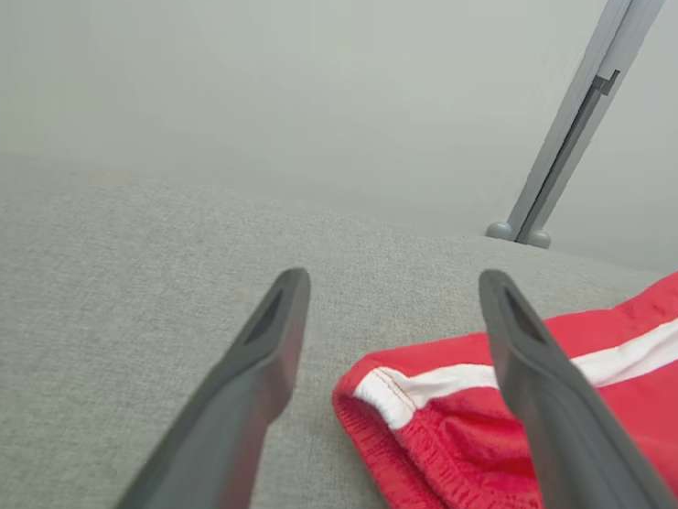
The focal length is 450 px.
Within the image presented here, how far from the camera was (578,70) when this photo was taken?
0.567 meters

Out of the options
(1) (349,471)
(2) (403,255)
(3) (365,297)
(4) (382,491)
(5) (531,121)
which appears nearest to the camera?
(4) (382,491)

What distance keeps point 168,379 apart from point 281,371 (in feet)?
0.545

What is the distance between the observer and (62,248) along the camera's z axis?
0.991 ft

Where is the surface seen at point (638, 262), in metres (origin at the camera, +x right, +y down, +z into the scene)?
(0.524, 0.014, 0.721)

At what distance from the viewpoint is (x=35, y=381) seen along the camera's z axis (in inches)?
8.71

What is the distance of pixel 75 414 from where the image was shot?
0.210m

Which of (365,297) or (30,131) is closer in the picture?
(365,297)

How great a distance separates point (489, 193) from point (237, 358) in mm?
658

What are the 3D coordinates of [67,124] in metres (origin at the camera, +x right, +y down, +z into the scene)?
(-0.388, -0.189, 0.704)

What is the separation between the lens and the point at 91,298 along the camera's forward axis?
0.268 metres

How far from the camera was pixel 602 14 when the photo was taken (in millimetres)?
525

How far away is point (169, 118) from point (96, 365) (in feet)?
1.713

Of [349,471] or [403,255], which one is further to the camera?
[403,255]

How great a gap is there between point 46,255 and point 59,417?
0.124 meters

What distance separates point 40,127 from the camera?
712 mm

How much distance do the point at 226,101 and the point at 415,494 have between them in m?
0.599

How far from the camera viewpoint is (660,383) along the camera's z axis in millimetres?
245

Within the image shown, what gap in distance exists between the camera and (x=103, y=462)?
19.4 centimetres

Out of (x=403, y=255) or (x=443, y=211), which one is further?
(x=443, y=211)

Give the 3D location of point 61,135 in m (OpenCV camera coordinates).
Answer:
(-0.401, -0.175, 0.714)

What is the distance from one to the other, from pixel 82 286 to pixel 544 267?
1.103 ft

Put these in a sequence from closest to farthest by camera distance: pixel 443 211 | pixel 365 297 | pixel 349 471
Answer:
pixel 349 471 → pixel 365 297 → pixel 443 211
